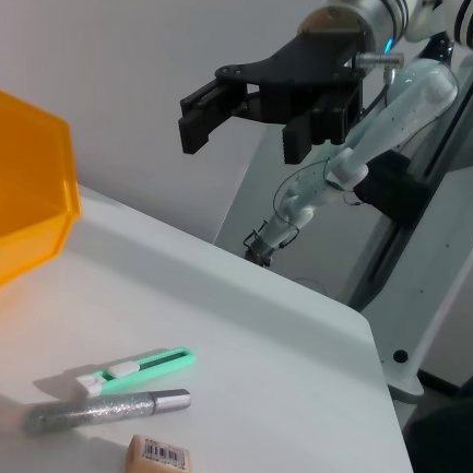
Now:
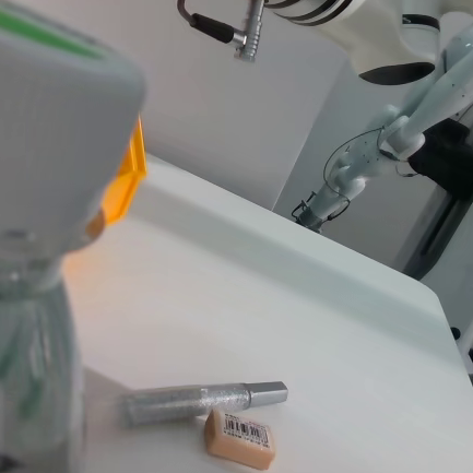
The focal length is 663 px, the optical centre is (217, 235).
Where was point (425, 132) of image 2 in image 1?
[368, 163]
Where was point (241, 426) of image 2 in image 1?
[160, 450]
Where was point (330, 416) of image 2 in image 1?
[249, 439]
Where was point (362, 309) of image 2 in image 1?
[291, 337]
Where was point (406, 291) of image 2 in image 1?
[335, 317]
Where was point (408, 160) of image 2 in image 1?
[353, 189]
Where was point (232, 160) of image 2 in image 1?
[173, 194]
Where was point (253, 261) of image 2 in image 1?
[188, 293]
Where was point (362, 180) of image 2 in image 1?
[310, 210]
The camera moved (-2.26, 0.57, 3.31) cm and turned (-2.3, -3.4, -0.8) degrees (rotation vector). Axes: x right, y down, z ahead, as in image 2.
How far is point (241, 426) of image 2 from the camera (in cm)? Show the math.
Match in image 1: (160, 450)
Lens distortion: small
Corrected for the turn = (160, 450) rotated by (2.3, 3.4, 0.8) degrees = (197, 420)
Disparity in x = 197 - 241 = -44 px
Pixels from centre = 197 - 217 = -20 px
Depth = (focal length * move right - pixels from centre * move ahead) / disparity = (663 * (-2.26) - (-20) * 3.31) / (-44) = (-1498.38 - (-66.2)) / (-44) = -1432.18 / (-44) = 32.5 cm
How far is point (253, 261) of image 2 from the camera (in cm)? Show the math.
Match in image 1: (188, 293)
Lens distortion: small
Corrected for the turn = (188, 293) rotated by (2.3, 3.4, 0.8) degrees = (227, 266)
Disparity in x = 227 - 253 = -26 px
Pixels from centre = 227 - 217 = 10 px
Depth = (focal length * move right - pixels from centre * move ahead) / disparity = (663 * (-2.26) - 10 * 3.31) / (-26) = (-1498.38 - 33.1) / (-26) = -1531.48 / (-26) = 58.9 cm
